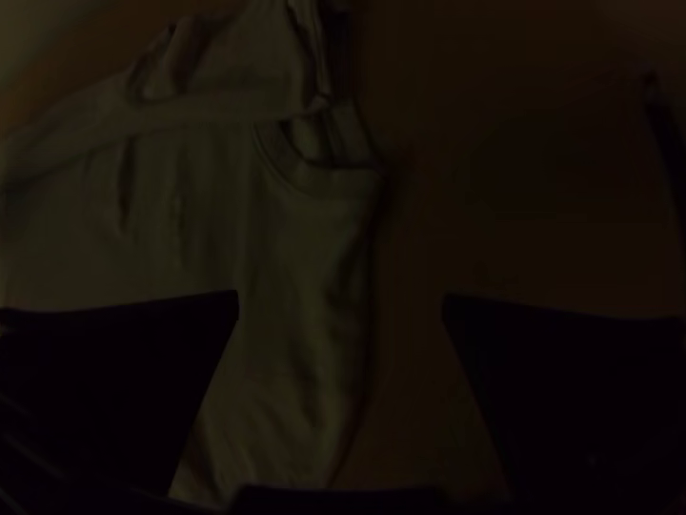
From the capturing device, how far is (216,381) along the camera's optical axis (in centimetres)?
22.6

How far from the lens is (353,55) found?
0.232 m

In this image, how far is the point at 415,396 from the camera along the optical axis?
0.209 m

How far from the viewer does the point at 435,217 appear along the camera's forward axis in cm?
21.6

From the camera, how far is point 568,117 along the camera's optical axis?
20.6 cm

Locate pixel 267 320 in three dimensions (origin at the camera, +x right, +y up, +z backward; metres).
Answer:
(-0.053, -0.045, -0.224)

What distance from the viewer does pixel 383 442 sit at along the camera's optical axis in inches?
8.20

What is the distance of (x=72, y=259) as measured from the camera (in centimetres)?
25.4

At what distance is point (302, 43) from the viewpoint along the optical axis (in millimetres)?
215

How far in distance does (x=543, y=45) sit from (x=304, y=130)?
0.776ft

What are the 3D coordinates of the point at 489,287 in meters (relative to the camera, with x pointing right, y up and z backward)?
(0.099, -0.022, -0.208)

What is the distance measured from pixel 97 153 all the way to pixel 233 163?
0.175 metres

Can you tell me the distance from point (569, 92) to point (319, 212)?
0.238 meters

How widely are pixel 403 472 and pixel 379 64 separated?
12.52 inches

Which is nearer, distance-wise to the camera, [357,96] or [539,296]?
[539,296]

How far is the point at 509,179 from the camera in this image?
8.30 inches

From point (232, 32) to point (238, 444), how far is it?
14.09 inches

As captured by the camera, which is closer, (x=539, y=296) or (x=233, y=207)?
(x=539, y=296)

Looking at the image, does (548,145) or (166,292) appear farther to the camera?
(166,292)

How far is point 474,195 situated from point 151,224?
0.838 ft

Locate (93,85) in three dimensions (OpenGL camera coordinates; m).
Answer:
(-0.307, 0.198, -0.271)
